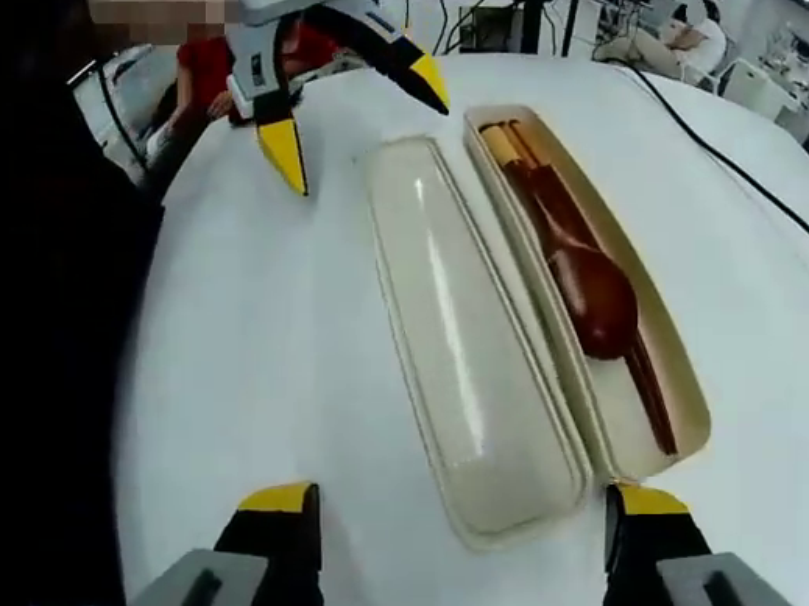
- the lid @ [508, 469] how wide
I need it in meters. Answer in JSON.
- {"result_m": 0.054}
